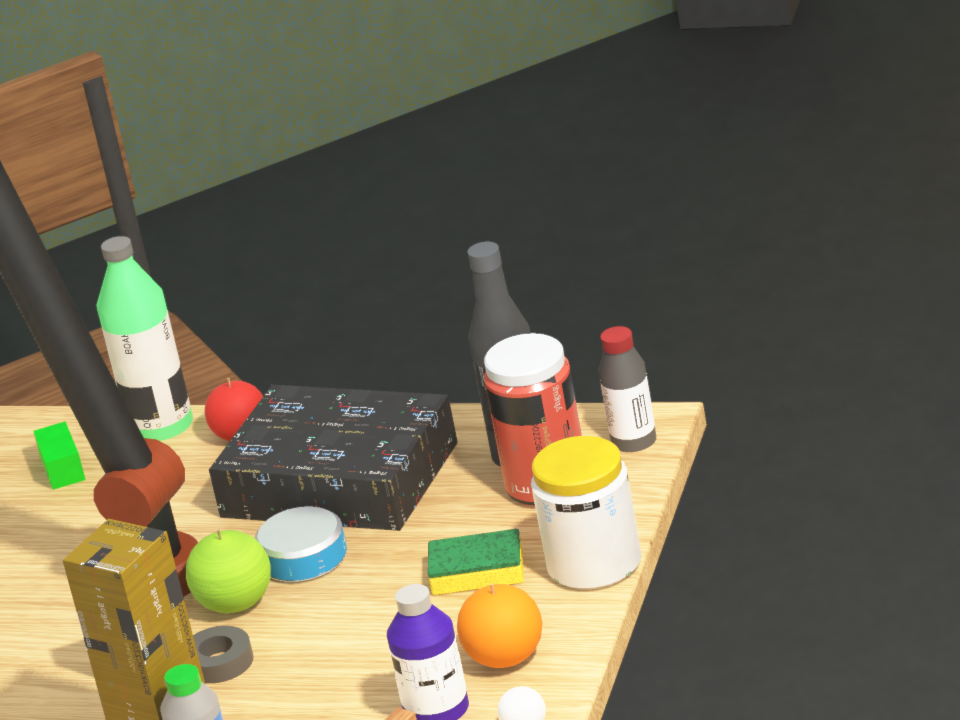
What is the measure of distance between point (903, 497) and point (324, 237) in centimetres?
133.8

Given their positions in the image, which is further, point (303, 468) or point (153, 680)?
point (303, 468)

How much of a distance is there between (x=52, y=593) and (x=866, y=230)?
2482 mm

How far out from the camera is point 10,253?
126.27 inches

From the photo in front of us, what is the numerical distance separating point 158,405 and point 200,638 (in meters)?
0.401

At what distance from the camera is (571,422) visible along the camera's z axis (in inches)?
132.02

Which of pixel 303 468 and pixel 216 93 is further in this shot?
pixel 216 93

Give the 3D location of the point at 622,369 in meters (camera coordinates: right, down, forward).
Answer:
(0.137, 0.009, 3.399)

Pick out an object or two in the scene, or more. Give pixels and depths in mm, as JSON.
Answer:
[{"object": "bottle", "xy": [625, 392], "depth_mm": 3408}, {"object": "jar", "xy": [528, 405], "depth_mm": 3321}]

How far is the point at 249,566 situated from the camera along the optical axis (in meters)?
3.280

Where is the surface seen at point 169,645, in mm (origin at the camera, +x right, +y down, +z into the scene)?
(-272, 250, 3095)

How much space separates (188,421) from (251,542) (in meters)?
0.354

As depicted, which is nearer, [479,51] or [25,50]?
[25,50]

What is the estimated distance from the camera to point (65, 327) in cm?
324.1

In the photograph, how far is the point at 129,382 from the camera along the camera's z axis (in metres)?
3.579

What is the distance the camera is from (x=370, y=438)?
11.268 ft

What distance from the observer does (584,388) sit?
534.5 cm

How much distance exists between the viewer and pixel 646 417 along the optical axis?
11.257 feet
